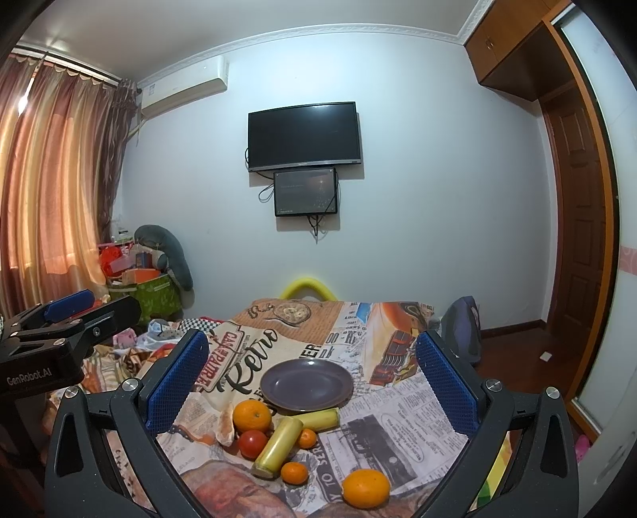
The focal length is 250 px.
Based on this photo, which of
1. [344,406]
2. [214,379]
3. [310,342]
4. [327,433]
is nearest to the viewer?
[327,433]

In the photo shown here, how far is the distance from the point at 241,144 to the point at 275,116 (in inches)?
12.24

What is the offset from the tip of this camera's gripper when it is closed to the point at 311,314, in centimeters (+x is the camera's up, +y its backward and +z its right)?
(-13.6, -69.7, -0.1)

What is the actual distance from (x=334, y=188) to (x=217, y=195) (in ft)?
2.692

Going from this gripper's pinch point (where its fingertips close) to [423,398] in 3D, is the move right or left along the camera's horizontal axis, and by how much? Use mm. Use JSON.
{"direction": "right", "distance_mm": 221}

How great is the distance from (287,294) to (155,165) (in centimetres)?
152.7

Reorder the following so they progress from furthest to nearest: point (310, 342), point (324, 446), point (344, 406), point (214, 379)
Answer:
point (310, 342) → point (214, 379) → point (344, 406) → point (324, 446)

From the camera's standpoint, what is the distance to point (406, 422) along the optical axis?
346 millimetres

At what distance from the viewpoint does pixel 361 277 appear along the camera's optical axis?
1577mm

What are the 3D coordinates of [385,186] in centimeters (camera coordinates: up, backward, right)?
(49.1, -145.9, 47.1)

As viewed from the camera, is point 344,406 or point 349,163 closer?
point 344,406

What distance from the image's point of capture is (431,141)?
4.466ft

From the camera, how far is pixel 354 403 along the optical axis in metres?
0.421

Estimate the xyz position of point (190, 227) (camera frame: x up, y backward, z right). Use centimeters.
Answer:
(27.1, -166.2, -89.2)

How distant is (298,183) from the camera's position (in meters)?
1.447

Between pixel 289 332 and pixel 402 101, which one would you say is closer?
pixel 289 332

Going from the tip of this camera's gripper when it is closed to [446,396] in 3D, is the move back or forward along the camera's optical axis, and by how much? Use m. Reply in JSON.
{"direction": "back", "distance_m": 0.048}

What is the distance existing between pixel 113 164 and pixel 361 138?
6.607 ft

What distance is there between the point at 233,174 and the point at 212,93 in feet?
2.489

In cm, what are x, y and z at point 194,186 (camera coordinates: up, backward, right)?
(57.2, -161.2, -86.2)

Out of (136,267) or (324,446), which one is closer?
(324,446)

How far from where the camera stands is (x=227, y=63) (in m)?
1.392

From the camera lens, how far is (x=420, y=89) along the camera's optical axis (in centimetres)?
129.4

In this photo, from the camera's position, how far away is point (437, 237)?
1.467 meters

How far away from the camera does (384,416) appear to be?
1.229 feet

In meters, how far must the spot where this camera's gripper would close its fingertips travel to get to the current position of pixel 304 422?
0.313

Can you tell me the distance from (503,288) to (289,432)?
1.898 meters
